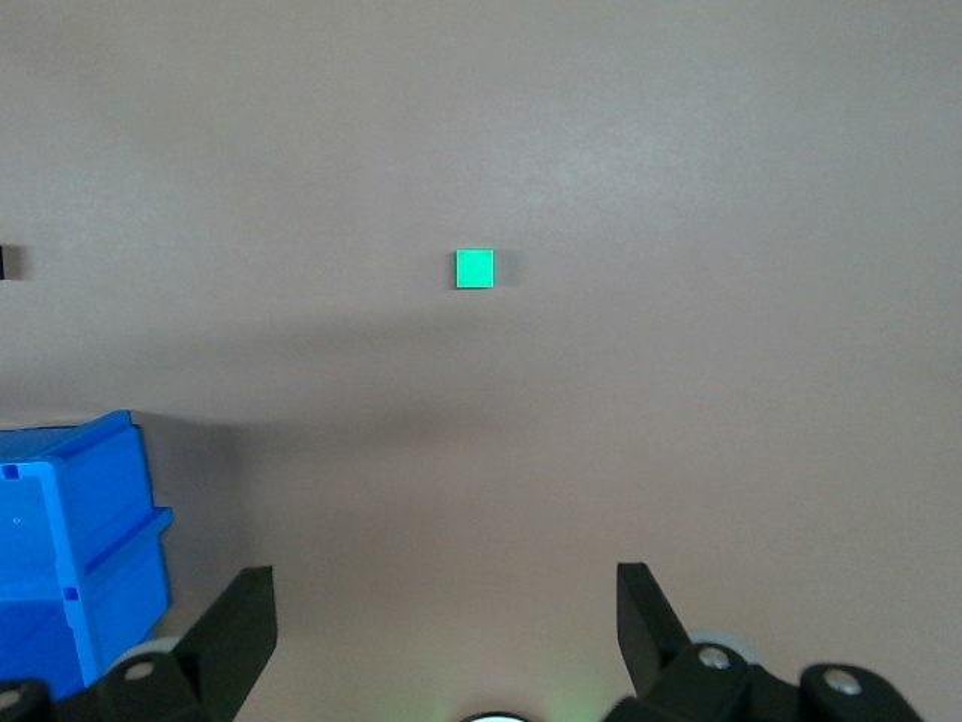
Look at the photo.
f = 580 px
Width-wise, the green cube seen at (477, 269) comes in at 35 millimeters.
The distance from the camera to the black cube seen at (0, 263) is 591 millimeters.
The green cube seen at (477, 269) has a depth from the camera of 551 millimeters.
